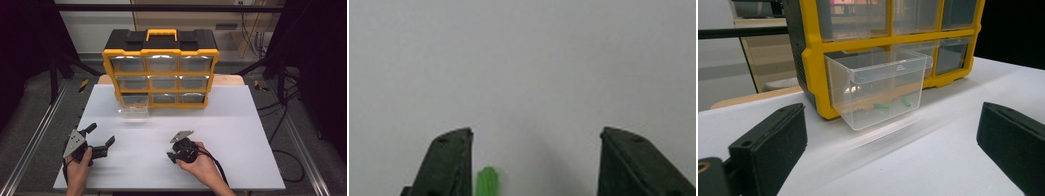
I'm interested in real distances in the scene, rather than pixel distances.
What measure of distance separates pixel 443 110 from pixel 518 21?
0.143 ft

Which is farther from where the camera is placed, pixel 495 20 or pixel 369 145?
pixel 495 20

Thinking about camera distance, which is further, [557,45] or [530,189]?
[557,45]

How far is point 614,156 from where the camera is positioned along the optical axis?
90 mm

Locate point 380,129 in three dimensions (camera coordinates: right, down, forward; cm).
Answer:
(-4.9, 1.1, 14.0)

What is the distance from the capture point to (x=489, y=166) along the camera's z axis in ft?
0.44

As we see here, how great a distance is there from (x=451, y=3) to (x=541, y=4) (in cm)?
3.4

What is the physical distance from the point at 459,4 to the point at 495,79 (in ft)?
0.12

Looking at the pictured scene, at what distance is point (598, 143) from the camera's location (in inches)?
5.40

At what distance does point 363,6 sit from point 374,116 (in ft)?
0.15

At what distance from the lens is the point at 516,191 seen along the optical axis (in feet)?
0.43

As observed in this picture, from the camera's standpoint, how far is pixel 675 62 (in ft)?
0.49

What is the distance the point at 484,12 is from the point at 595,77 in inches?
1.92

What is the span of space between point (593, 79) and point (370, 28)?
8.5 centimetres

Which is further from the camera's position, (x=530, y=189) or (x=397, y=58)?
(x=397, y=58)

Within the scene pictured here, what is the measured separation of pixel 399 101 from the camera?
0.14m

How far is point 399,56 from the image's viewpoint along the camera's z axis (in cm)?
15.3

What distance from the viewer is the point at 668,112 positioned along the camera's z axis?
0.14 meters

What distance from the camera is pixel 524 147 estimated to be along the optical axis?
0.14 meters

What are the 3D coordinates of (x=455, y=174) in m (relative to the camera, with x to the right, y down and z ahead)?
(-0.013, 0.015, 0.079)

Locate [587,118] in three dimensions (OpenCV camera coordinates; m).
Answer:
(0.022, 0.007, 0.141)
